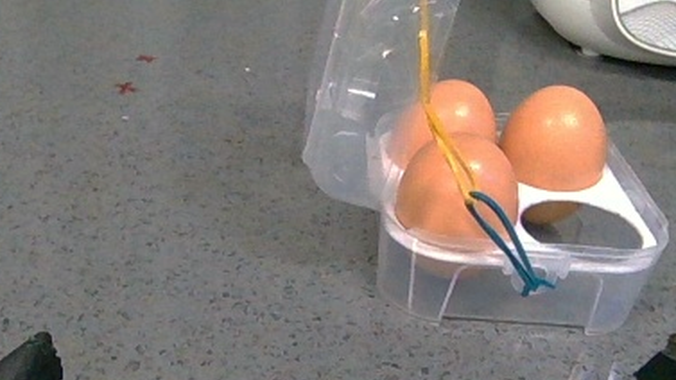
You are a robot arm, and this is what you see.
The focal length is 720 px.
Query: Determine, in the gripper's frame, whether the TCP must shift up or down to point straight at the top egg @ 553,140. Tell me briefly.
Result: Move the gripper down.
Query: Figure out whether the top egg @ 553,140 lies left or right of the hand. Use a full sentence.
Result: To line up with the top egg @ 553,140, the gripper must shift right.
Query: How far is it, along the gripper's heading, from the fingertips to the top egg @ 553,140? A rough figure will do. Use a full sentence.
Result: In the gripper's forward direction, the gap from the tips to the top egg @ 553,140 measures 0.18 m.
